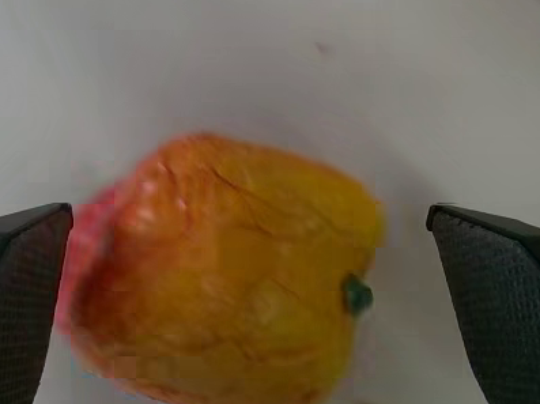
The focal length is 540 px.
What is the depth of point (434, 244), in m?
0.109
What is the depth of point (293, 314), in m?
0.085
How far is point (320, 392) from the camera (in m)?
0.088
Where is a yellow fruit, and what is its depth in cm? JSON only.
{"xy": [211, 291], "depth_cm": 8.4}
